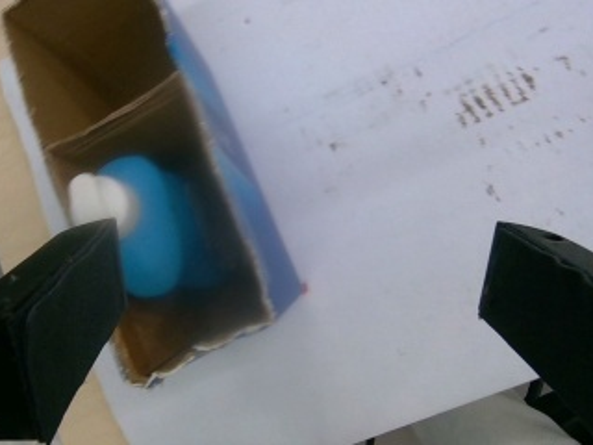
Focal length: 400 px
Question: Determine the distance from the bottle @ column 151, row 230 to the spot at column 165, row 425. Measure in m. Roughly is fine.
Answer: roughly 0.26m

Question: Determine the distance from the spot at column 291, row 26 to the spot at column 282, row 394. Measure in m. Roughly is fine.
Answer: roughly 0.35m

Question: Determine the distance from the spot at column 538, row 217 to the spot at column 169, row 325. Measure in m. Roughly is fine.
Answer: roughly 0.32m

